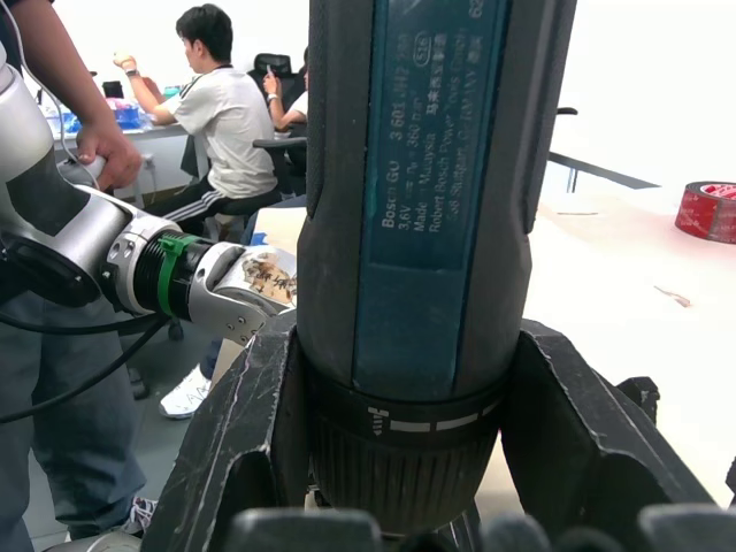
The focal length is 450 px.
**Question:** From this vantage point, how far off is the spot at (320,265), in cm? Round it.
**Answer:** 7 centimeters.

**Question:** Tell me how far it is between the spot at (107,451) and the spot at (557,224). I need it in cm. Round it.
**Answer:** 85 centimeters.

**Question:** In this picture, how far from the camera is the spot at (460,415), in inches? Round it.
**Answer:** 3 inches.

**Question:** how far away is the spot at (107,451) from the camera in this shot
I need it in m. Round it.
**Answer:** 0.82 meters.

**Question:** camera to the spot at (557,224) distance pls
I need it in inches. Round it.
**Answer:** 23 inches.

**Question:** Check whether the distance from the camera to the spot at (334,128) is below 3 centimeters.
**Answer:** No.

